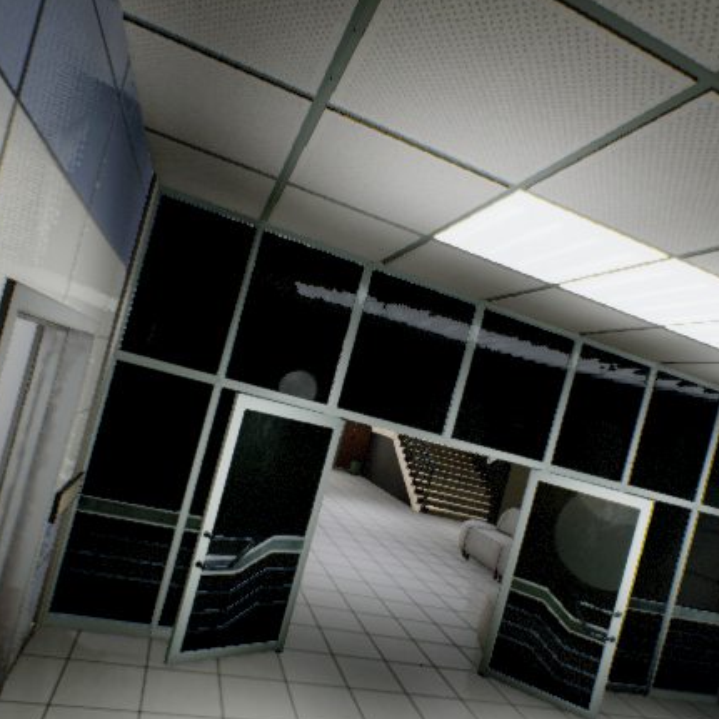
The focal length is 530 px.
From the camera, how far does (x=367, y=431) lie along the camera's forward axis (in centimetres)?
1815

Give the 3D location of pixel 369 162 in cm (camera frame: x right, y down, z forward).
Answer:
(5, -97, 278)

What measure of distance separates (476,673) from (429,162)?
446 cm

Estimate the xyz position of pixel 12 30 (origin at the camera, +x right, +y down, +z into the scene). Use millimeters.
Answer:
(-804, -753, 1297)

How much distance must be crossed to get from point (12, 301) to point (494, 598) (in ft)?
16.6

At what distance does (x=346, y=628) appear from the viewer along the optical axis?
4986mm

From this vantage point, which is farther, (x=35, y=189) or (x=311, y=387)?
(x=311, y=387)

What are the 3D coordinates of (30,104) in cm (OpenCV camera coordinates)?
(-89, -68, 149)

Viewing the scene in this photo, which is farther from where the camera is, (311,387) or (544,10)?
(311,387)

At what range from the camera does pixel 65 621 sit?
371 cm

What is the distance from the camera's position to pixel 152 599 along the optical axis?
392 cm

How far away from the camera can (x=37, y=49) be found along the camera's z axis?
1456mm

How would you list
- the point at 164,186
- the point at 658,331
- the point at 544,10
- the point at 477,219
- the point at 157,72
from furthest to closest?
the point at 658,331
the point at 164,186
the point at 477,219
the point at 157,72
the point at 544,10

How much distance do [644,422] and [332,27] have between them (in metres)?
4.84

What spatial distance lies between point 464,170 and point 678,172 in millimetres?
877

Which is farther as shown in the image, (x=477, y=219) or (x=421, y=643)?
(x=421, y=643)

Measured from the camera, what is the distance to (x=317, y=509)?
4.30 m

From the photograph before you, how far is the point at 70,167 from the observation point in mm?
1961

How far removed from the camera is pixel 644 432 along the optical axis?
5328 millimetres

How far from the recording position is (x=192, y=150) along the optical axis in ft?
10.6

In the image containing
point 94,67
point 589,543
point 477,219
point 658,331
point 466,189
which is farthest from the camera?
point 589,543

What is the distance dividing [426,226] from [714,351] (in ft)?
9.09

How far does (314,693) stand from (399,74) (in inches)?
152
